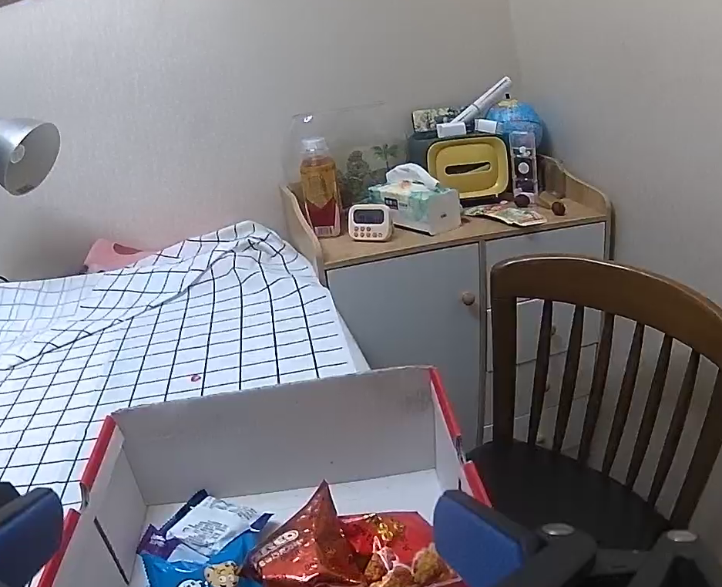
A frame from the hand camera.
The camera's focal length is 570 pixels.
| camera depth of the point at (223, 347) (centimetres) | 79 |
| camera depth of the point at (670, 54) (centimetres) | 81 |
| camera depth of the point at (138, 438) (centimetres) | 46 |
| camera depth of the point at (661, 296) (centimetres) | 77 |
| camera depth of the point at (2, 111) (centimetres) | 102 |
| camera depth of the point at (299, 386) (centimetres) | 47 |
